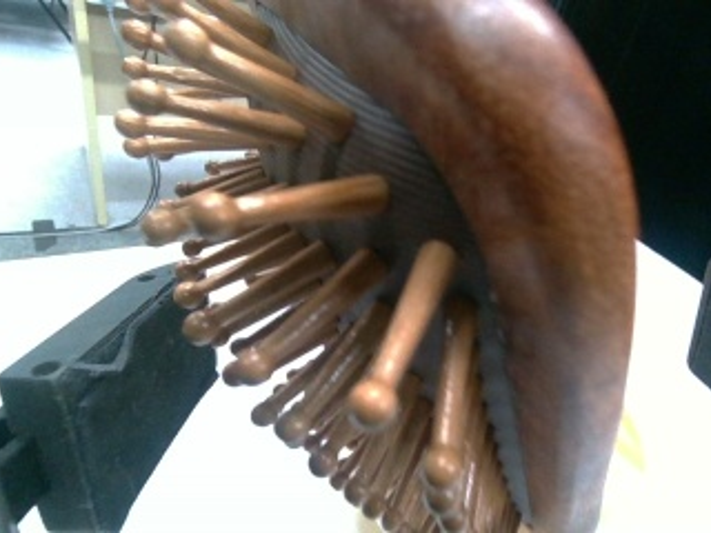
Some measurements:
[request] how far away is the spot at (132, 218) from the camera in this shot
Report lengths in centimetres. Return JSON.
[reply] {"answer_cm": 147.5}
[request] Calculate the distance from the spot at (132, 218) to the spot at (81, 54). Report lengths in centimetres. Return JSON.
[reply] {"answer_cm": 45.1}
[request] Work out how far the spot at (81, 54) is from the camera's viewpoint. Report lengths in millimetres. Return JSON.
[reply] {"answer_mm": 1216}
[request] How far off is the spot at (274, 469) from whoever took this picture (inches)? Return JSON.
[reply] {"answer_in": 8.8}
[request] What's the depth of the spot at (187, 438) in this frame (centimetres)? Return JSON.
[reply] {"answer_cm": 23.1}
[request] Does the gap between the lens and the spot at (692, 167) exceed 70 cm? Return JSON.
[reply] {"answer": true}
